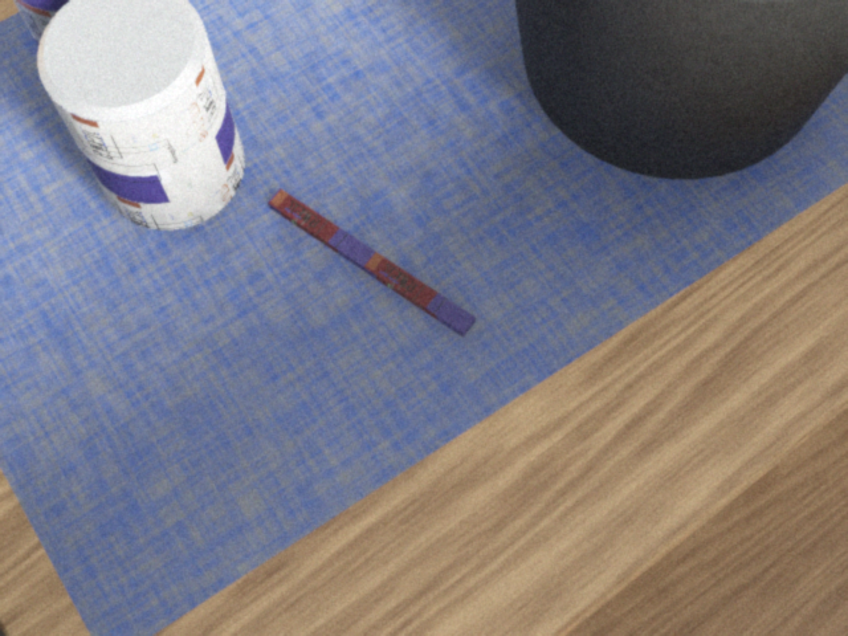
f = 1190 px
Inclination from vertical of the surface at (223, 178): 0 degrees
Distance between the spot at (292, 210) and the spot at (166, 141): 9.0cm
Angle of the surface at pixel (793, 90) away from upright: 7 degrees
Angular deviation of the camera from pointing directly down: 23 degrees
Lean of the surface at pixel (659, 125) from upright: 7 degrees
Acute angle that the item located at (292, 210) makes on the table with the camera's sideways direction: 37 degrees
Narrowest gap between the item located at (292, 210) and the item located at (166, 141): 1.8cm
